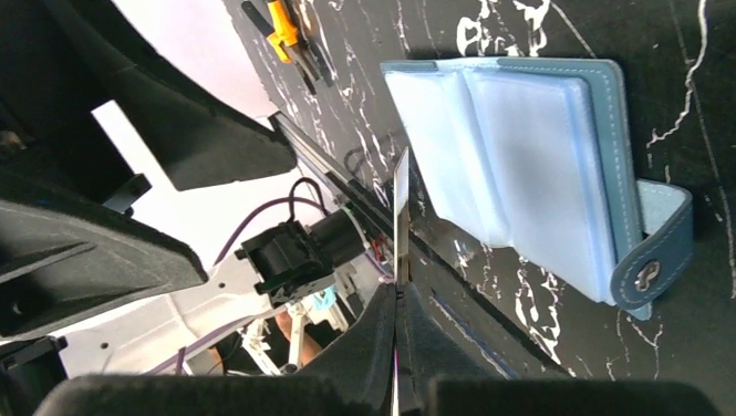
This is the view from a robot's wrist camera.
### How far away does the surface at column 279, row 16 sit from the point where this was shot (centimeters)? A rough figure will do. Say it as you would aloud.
Forty-one centimetres.

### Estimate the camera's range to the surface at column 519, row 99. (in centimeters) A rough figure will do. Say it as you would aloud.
Seventeen centimetres.

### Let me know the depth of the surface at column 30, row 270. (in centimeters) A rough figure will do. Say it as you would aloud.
Sixteen centimetres.

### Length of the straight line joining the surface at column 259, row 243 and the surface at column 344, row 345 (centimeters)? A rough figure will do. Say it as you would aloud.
Forty-six centimetres.

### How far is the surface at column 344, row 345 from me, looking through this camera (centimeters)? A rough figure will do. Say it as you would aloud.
Nine centimetres.

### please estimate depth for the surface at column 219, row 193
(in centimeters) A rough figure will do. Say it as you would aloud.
Eighty-two centimetres.

